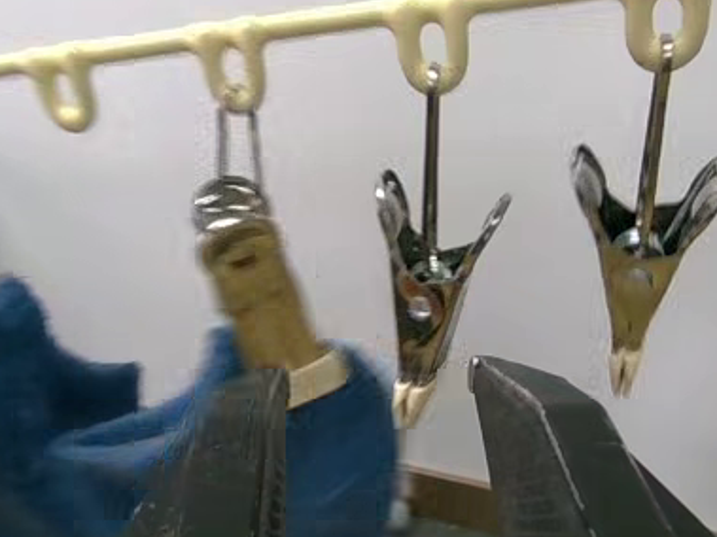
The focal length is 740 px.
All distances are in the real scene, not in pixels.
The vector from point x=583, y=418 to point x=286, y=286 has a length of 11 cm.
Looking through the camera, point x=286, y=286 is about 18 cm away.
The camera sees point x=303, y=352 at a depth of 18 cm.
